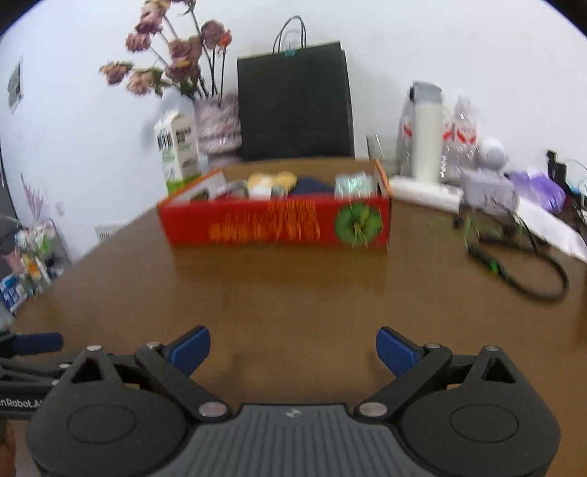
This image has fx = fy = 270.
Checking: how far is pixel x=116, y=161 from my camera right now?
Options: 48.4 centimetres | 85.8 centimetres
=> 85.8 centimetres
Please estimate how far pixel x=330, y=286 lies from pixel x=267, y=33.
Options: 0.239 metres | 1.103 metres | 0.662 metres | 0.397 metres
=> 0.662 metres
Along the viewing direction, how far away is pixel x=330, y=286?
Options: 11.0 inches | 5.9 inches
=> 11.0 inches
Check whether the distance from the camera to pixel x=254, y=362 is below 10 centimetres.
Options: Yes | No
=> No
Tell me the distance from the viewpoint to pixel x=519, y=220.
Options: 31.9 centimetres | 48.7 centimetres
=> 31.9 centimetres
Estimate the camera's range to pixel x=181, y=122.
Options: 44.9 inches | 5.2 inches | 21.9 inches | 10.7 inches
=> 21.9 inches
